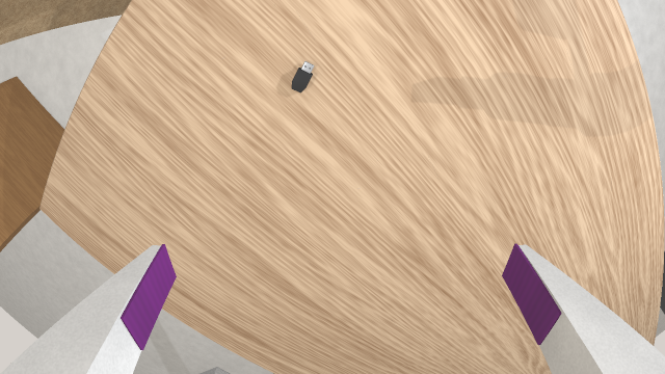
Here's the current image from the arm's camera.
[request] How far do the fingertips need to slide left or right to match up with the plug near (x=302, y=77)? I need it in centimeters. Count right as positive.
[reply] -2.4
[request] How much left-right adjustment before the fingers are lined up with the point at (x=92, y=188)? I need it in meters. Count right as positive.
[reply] -0.280
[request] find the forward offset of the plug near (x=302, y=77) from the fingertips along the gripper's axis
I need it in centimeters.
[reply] 18.4
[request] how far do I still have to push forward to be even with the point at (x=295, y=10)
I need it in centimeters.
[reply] 18.9
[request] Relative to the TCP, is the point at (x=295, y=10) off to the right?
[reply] No
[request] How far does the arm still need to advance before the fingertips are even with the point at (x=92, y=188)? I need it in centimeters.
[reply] 20.7
